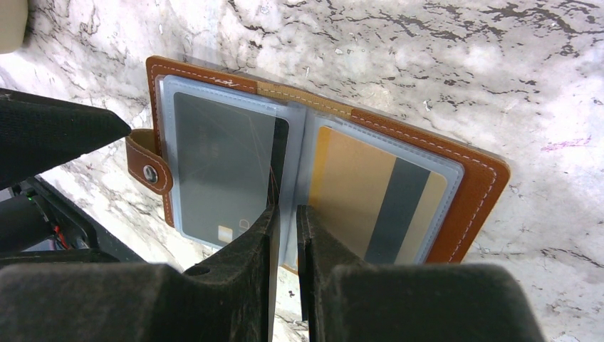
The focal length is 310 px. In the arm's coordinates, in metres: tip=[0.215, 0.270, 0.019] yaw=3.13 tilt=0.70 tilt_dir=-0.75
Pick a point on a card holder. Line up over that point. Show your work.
Card holder: pixel (481, 184)
Spot straight below the gripper: (300, 202)
Offset right in the image ≈ 0.075 m
Offset up in the image ≈ 0.033 m
Image right, in the arm's axes = (cos(yaw), sin(yaw)) = (cos(3.13), sin(3.13)) = (-1.000, 0.012)
Image up, in the arm's axes = (-sin(yaw), cos(yaw)) = (-0.012, -1.000)
Move = offset right * image right + offset up * image up = 0.075 * (-1.000, 0.012) + 0.033 * (-0.012, -1.000) = (-0.075, -0.032) m
New position = tip + move = (0.215, 0.270) + (-0.075, -0.032) = (0.140, 0.238) m
Length of the move = sqrt((-0.075)^2 + (-0.032)^2) = 0.082 m
Lined up to begin with (within 0.02 m)? 0.082 >= 0.02, so no
